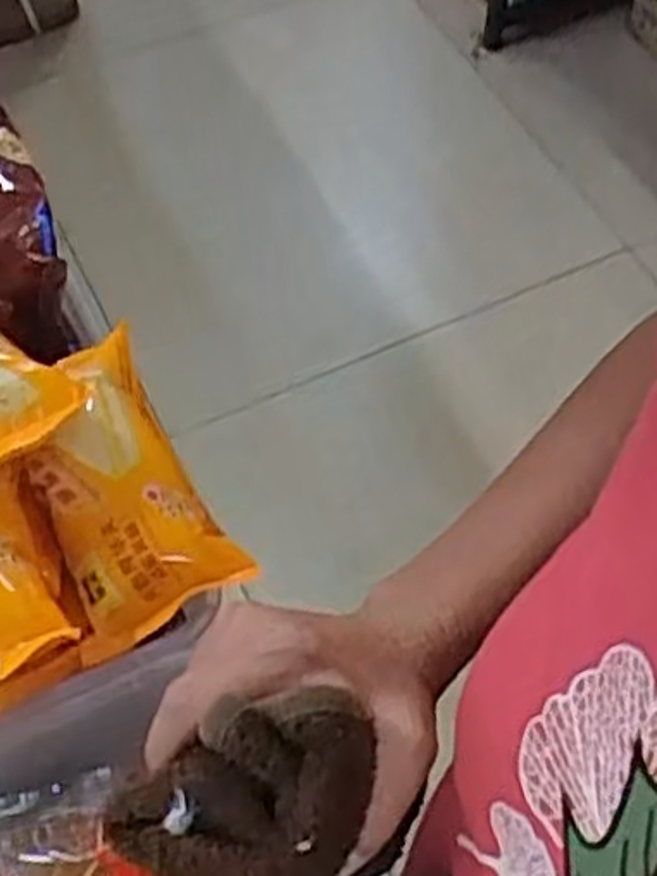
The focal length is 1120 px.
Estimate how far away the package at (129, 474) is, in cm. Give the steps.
Edges: (56, 364), (187, 603)
Real size ≈ 9.6 cm
Size in pixels = √((187 − 56)² + (603 − 364)²) = 273 px
Depth = focal length × real size ÷ size in pixels = 1120 × 9.6 ÷ 273 = 39.4 cm
